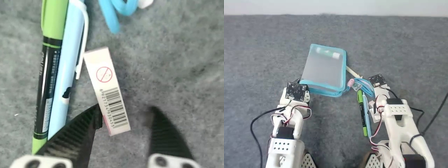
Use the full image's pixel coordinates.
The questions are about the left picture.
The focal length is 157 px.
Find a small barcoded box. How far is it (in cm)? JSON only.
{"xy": [106, 89], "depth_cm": 10.8}
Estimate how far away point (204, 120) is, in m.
0.125
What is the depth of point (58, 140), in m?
0.088
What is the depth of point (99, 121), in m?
0.119
